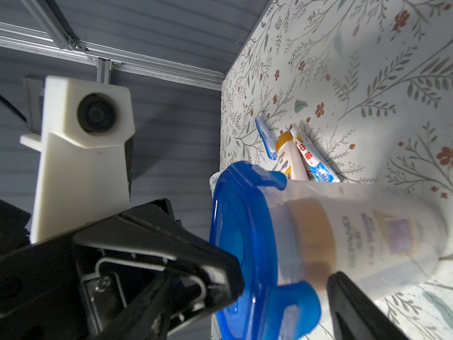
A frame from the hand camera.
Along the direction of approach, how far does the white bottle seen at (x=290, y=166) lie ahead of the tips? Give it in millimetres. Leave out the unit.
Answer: 183
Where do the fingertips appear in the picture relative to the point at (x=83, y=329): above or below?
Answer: above
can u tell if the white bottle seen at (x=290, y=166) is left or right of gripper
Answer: right
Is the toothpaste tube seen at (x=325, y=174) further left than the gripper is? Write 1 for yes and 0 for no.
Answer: 0
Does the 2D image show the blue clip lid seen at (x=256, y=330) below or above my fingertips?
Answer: below
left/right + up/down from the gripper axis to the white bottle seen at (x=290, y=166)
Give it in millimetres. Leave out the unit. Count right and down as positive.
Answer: [47, 35]
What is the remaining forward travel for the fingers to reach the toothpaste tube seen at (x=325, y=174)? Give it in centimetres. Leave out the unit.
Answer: 14.5
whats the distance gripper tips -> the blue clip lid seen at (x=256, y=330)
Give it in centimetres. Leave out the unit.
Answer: 1.7
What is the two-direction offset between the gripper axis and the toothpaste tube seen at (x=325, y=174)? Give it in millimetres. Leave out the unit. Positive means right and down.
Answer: [80, 25]
